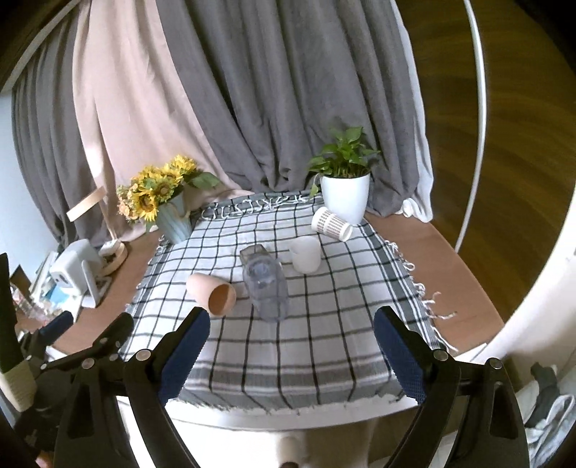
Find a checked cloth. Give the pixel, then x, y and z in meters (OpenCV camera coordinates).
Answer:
(324,345), at (0.057, 0.169, 0.354)

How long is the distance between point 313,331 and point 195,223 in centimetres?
60.5

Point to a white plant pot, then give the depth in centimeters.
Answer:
(345, 197), 55.8 centimeters

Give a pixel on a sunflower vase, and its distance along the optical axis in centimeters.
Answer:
[173,220], 63.3 centimeters

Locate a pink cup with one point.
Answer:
(211, 293)

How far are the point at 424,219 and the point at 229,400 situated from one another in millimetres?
698

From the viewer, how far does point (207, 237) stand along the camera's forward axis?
2.253 ft

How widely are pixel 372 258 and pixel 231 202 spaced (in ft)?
1.717

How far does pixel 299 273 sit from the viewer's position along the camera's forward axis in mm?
503

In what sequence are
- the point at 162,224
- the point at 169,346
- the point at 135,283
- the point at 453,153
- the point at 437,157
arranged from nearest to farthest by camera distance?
1. the point at 169,346
2. the point at 453,153
3. the point at 437,157
4. the point at 135,283
5. the point at 162,224

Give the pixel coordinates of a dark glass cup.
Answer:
(253, 253)

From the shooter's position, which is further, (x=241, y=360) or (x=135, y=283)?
(x=135, y=283)

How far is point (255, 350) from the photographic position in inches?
14.26

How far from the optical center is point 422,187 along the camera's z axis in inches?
22.23

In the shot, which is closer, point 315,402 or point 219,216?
point 315,402

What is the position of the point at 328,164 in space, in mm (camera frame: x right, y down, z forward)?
(97, -214, 541)

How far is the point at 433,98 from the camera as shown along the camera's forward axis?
0.396 metres

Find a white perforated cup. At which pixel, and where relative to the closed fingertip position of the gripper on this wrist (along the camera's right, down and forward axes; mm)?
[331, 223], offset (101, -97, 429)

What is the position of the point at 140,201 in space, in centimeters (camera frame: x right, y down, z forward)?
(-42.5, -13.0, 51.4)

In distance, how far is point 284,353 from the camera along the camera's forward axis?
352mm

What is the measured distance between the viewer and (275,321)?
0.409 m

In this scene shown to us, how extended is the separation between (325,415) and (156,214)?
680mm

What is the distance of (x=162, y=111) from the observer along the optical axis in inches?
20.65
